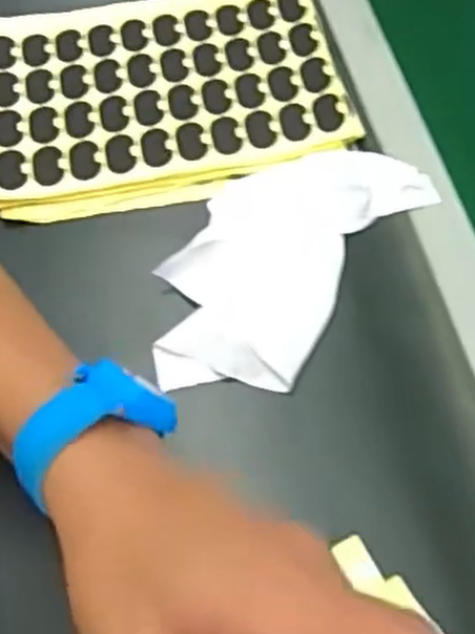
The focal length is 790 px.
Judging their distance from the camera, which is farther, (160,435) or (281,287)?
(281,287)

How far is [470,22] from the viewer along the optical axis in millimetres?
578

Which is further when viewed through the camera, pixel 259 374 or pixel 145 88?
pixel 145 88

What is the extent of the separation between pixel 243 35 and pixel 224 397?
9.86 inches

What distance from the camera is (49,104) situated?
497 mm

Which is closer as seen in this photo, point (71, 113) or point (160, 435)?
point (160, 435)

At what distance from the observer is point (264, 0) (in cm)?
52.7

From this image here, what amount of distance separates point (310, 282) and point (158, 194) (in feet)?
0.363

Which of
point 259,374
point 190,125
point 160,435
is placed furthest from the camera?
point 190,125

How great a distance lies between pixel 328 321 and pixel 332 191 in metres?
0.076

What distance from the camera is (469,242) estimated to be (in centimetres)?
46.6

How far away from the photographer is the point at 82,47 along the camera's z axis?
20.47 inches

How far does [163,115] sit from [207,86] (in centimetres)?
3.6

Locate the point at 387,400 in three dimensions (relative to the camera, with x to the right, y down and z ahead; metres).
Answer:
(0.078, 0.042, 0.414)

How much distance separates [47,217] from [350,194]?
0.180 metres

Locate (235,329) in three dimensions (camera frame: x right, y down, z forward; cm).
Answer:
(-0.1, 0.6, 42.9)

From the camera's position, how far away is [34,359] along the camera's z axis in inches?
11.94

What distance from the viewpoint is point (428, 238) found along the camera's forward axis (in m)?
0.463

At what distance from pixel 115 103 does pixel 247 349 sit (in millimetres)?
189

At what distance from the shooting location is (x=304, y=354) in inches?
16.82

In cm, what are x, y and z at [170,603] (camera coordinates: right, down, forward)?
(-1.8, 7.8, 23.2)

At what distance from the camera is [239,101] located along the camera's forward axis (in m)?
0.497

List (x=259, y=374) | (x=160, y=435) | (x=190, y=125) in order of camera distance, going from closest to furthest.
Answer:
(x=160, y=435), (x=259, y=374), (x=190, y=125)
